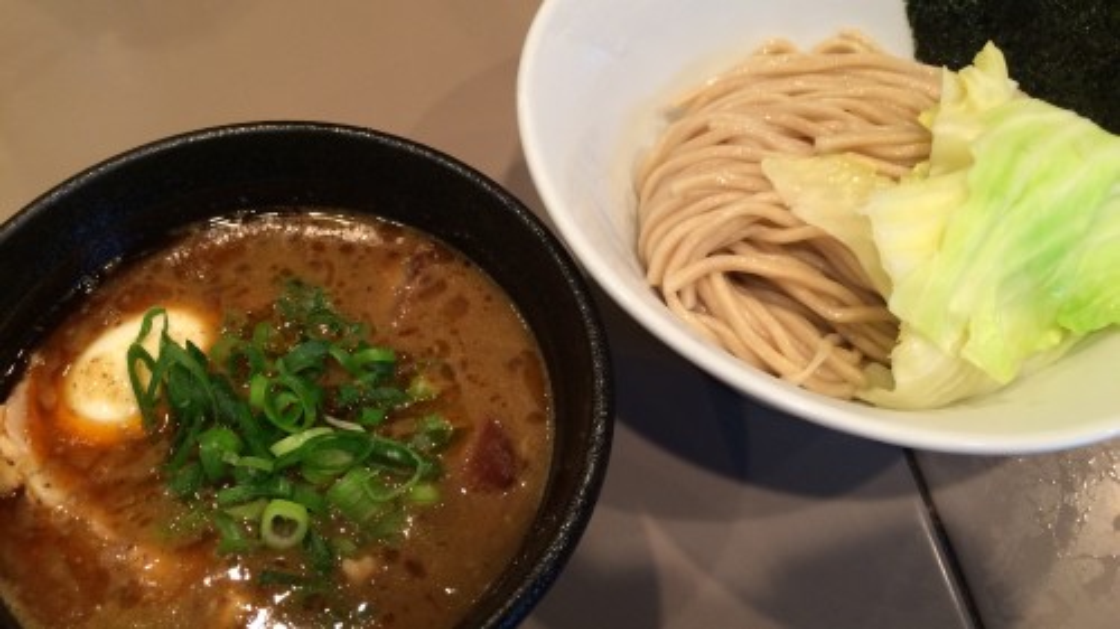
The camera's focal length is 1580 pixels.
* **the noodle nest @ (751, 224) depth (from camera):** 42.3 centimeters
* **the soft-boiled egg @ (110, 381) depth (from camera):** 38.2 centimeters
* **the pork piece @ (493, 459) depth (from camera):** 37.5 centimeters
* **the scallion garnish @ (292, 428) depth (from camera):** 36.6 centimeters
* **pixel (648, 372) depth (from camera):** 43.3 centimeters
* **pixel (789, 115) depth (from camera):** 44.5 centimeters
